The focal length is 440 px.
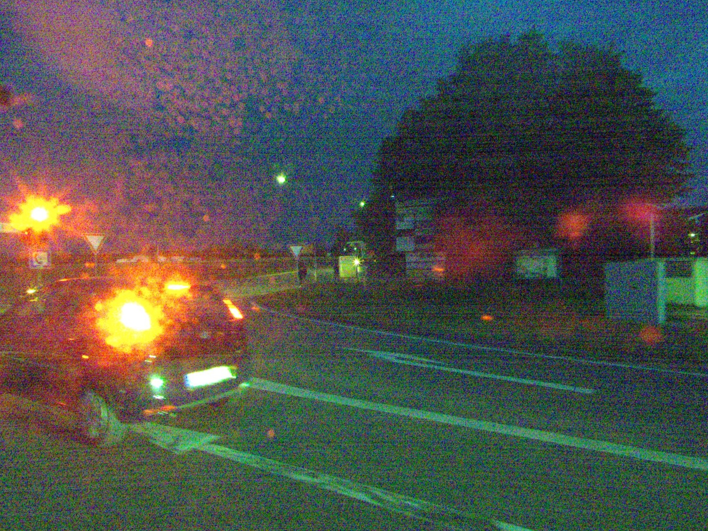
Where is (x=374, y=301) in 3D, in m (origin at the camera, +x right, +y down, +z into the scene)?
(0.93, 1.57, 20.17)

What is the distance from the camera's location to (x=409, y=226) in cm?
2755

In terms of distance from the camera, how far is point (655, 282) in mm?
12250

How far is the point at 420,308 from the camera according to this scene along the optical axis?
54.1 feet

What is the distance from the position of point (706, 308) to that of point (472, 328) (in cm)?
1107

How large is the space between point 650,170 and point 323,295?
1478 centimetres

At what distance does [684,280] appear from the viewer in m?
17.1

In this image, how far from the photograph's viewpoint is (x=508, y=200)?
69.7 ft

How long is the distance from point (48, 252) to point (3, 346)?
36.3 feet

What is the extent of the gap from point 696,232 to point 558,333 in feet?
90.8

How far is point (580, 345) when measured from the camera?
878cm

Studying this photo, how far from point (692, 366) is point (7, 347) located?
9.55 metres

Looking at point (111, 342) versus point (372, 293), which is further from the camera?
point (372, 293)

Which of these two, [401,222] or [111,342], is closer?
[111,342]

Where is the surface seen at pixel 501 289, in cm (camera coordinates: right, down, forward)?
(672, 107, 2044)

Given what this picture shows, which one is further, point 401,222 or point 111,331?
point 401,222

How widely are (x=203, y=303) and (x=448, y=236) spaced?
1929 centimetres

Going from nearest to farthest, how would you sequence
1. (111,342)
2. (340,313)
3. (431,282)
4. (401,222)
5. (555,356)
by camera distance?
(111,342) → (555,356) → (340,313) → (431,282) → (401,222)

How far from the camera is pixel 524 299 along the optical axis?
20268mm

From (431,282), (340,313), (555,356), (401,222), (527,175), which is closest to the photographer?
(555,356)

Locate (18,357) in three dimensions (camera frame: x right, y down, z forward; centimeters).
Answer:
(-357, 94, 455)

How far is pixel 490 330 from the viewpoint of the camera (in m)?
11.1

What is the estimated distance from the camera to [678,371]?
7.07m
